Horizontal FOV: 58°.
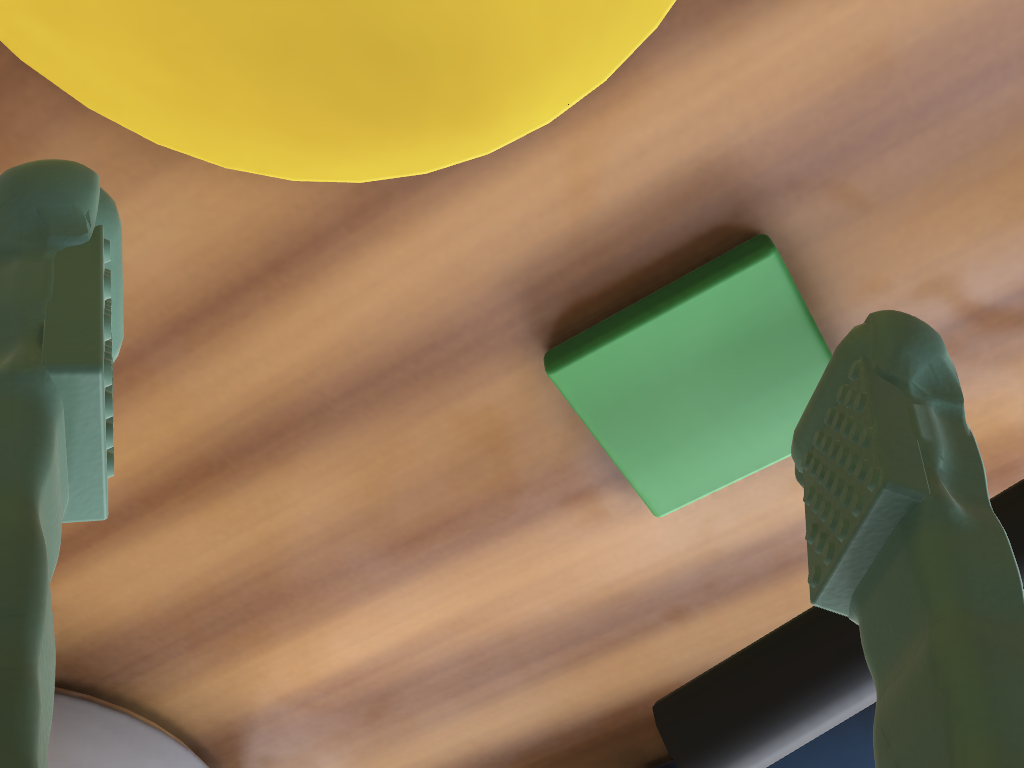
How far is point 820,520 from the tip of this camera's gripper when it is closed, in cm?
5.3

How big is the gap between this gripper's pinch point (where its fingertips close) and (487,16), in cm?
5.9

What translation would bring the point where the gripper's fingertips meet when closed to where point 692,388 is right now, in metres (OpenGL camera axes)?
(0.043, -0.010, -0.067)

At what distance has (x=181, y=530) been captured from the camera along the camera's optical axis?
0.230 m

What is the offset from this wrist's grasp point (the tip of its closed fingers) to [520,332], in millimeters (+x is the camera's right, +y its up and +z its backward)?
(5, 3, -66)

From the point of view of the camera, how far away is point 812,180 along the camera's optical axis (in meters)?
0.184

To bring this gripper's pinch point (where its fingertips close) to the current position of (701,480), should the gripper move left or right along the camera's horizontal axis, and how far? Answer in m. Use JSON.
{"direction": "right", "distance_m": 0.048}

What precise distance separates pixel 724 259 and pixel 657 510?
2.58 inches

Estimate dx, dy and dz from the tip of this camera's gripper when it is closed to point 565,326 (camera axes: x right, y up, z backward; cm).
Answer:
(1.5, 0.4, -6.6)

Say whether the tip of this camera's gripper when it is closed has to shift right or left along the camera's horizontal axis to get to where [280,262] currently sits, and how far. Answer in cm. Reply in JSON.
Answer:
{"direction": "left", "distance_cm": 4.4}

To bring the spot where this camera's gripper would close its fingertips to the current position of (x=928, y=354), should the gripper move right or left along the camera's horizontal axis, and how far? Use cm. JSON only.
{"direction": "right", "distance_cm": 6.0}

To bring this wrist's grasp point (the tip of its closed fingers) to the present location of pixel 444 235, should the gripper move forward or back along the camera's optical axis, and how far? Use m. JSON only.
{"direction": "forward", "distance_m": 0.052}

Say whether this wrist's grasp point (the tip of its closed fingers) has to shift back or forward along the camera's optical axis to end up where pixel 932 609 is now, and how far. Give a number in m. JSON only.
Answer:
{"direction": "back", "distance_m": 0.039}

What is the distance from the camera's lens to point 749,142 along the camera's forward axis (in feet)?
0.587

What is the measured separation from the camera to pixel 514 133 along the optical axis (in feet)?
0.562

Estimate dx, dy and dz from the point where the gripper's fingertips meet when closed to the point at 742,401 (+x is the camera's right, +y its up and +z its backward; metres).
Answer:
(0.054, -0.013, -0.070)

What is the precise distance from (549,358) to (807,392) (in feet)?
0.189

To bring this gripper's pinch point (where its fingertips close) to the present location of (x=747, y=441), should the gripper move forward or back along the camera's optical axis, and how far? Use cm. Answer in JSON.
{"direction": "forward", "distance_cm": 7.7}

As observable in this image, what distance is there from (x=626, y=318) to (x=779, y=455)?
0.173ft

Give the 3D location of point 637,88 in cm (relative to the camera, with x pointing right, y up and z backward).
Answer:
(2.3, 5.5, -17.2)
